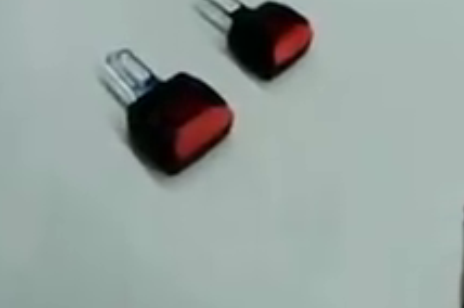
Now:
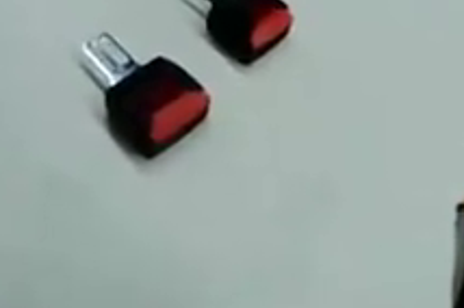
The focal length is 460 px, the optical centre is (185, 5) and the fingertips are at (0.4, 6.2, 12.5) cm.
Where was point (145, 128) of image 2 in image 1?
[168, 144]
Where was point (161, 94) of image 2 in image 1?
[185, 109]
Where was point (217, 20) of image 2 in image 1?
[238, 36]
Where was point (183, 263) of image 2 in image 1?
[206, 281]
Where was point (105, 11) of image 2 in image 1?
[123, 28]
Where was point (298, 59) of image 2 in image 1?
[318, 75]
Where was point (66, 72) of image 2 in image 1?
[86, 88]
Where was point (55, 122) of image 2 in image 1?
[74, 139]
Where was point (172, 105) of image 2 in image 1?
[196, 120]
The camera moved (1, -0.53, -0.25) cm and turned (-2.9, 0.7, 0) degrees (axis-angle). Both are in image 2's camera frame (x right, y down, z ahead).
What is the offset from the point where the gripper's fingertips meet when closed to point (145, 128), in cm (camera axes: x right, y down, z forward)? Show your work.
In image 1: (168, 144)
Lens distortion: small
Without the rotation = (168, 144) rotated by (2.9, -0.7, 0) degrees = (163, 119)
Shift in x = 163 - 145 = 18 px
Pixels from centre = 163 - 185 = -22 px
Depth = (focal length · move right - pixels from centre · move ahead) / shift = (460 · 1 - (-22) · (-0.25)) / 18 = (460 - 5.5) / 18 = 454.5 / 18 = 25.2 cm
Right of the camera ≈ -2.3 cm
Down from the camera ≈ 6.9 cm
Offset = (right, down, depth) - fingertips = (-2.3, 6.9, 25.2) - (0.4, 6.2, 12.5) = (-2.7, 0.7, 12.7) cm
Between the fingers? no
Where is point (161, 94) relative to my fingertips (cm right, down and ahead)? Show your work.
In image 1: (185, 109)
Lens distortion: small
Without the rotation = (185, 109) rotated by (2.9, -0.7, 0) degrees = (179, 85)
Shift in x = 179 - 161 = 18 px
Pixels from centre = 179 - 185 = -6 px
Depth = (focal length · move right - pixels from centre · move ahead) / shift = (460 · 1 - (-6) · (-0.25)) / 18 = (460 - 1.5) / 18 = 458.5 / 18 = 25.5 cm
Right of the camera = (x - centre x) · depth / focal length = (161 - 185) · 25.5 / 460 = -1.3 cm
Down from the camera = (y - centre y) · depth / focal length = (94 - 5) · 25.5 / 460 = 4.9 cm
Offset = (right, down, depth) - fingertips = (-1.3, 4.9, 25.5) - (0.4, 6.2, 12.5) = (-1.7, -1.3, 13.0) cm
Between the fingers? no
